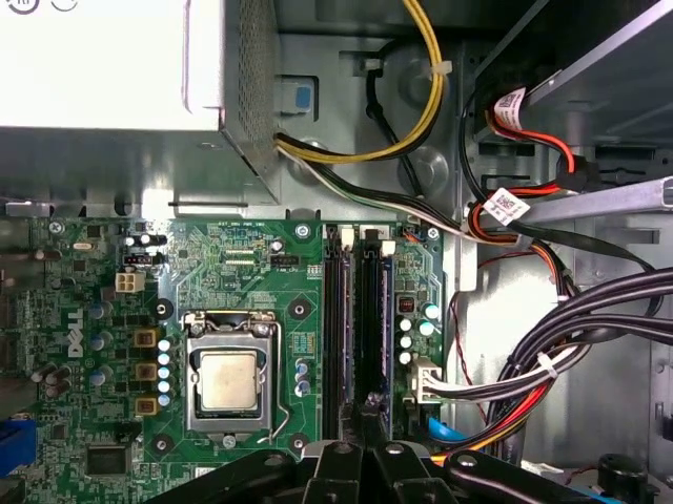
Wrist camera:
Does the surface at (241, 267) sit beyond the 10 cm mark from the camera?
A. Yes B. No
A.
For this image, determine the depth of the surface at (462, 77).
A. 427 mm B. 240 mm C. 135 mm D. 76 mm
B.
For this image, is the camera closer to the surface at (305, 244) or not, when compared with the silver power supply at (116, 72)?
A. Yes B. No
B.
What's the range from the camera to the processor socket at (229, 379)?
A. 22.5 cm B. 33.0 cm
A.
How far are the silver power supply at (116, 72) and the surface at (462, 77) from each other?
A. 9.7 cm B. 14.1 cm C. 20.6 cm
C.
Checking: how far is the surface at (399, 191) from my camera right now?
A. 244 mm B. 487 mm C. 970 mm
A.
